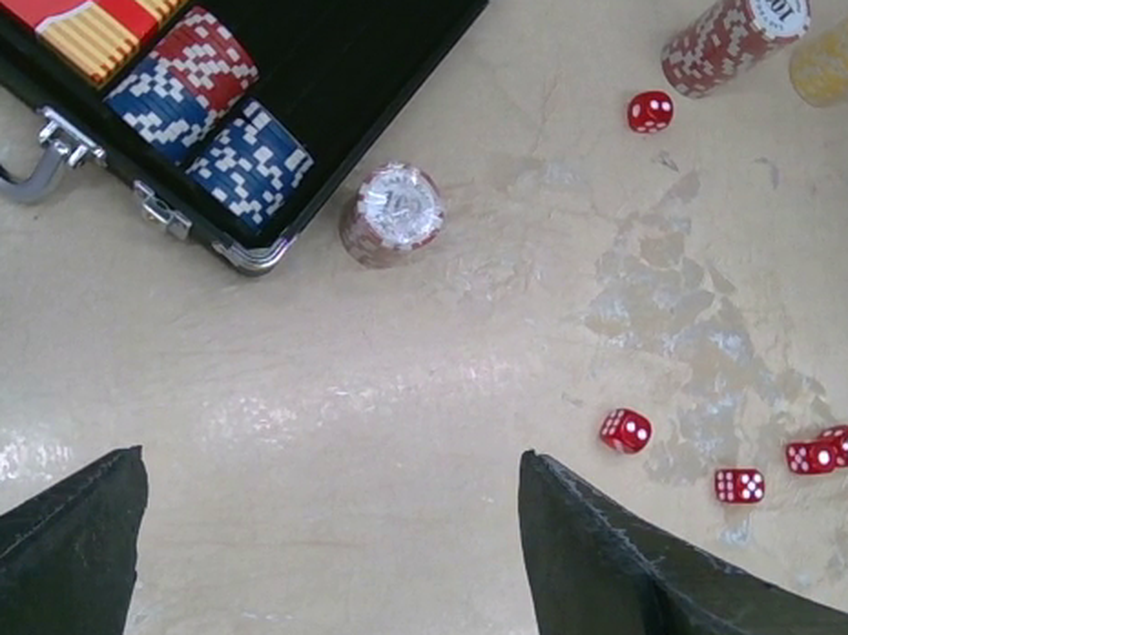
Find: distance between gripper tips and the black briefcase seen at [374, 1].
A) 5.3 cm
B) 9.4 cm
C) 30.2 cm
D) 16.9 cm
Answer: C) 30.2 cm
